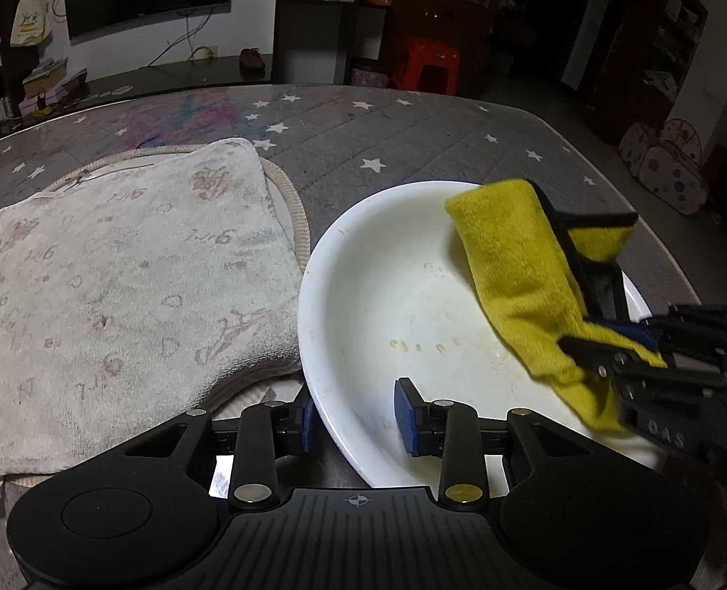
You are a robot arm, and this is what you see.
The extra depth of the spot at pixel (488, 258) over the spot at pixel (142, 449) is 4.8 inches.
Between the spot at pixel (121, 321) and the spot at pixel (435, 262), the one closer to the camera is the spot at pixel (121, 321).
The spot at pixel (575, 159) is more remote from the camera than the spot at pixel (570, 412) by 10.2 inches.
